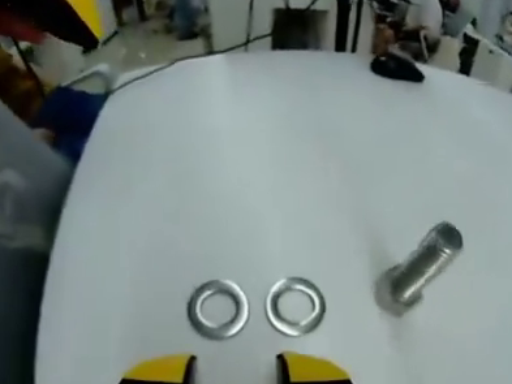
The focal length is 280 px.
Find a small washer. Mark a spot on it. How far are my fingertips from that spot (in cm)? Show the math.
Where the fingertips would meet: pixel (234, 358), depth ~ 12.5 cm
Small washer: pixel (214, 332), depth ~ 14.5 cm
Forward = object depth - fingertip depth = 14.5 - 12.5 = 2.0 cm
Right of the fingertips ~ -1.1 cm
Down from the fingertips ~ -0.7 cm
Total distance = sqrt(forward**2 + right**2 + down**2) = sqrt(2.0**2 + (-1.1)**2 + (-0.7)**2) = 2.4 cm
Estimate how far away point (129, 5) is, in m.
3.185
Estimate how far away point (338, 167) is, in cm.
21.2
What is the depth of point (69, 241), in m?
0.190
